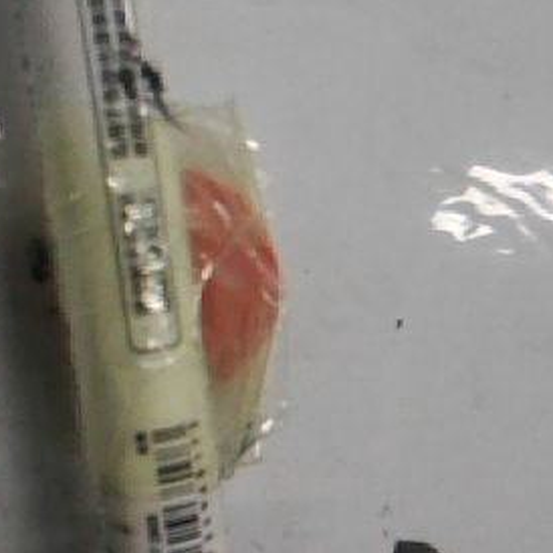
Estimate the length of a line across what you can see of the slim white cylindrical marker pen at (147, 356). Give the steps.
Real size ≈ 1.5 cm
Opposite edges: (75, 369), (200, 348)
Size in pixels = sqrt((200 - 75)^2 + (369 - 348)^2) = 127 px
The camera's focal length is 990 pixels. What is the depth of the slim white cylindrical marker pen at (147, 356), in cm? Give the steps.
Distance from the camera = focal length * real size / size in pixels = 990 * 1.5 / 127 = 11.7 cm
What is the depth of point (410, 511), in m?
0.15
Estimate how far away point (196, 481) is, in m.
0.12
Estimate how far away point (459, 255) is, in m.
0.15
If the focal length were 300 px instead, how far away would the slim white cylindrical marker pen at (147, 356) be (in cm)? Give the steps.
Distance from the camera = focal length * real size / size in pixels = 300 * 1.5 / 127 = 3.5 cm
